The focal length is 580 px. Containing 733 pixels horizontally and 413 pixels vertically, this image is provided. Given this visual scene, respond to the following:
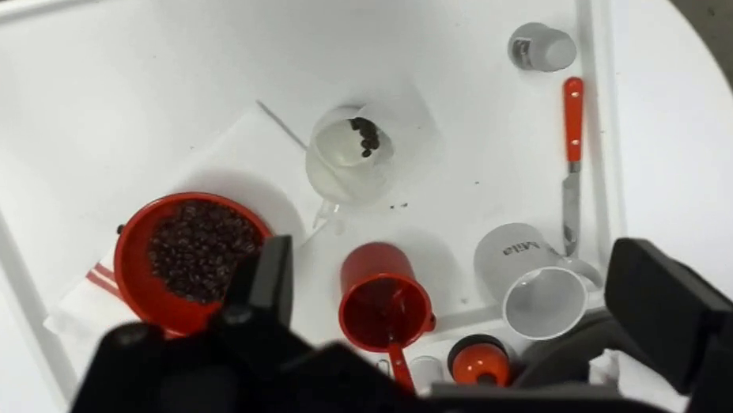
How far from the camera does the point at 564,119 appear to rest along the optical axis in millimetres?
599

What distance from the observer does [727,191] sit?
650 mm

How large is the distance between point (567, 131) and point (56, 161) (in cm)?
52.2

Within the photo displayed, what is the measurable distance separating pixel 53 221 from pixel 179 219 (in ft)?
0.458

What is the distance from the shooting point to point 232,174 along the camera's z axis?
59.8cm

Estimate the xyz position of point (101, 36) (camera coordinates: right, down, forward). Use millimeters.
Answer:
(-253, -162, 538)

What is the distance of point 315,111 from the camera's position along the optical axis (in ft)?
1.915

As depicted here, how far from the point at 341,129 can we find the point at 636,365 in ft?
1.226

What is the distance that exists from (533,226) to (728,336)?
21.53 inches

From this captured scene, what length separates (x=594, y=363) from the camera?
0.628 metres

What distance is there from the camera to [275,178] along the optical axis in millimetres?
604

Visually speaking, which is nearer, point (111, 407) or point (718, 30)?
point (111, 407)

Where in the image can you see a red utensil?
(399, 366)

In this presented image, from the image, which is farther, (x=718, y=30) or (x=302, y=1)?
(x=718, y=30)

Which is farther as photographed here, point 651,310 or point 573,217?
point 573,217

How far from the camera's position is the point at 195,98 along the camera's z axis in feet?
1.862

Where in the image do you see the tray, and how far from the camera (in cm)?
(28, 96), 55.1 cm

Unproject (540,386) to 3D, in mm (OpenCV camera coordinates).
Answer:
(191, 199, 657)

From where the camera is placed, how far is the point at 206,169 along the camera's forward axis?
594 mm
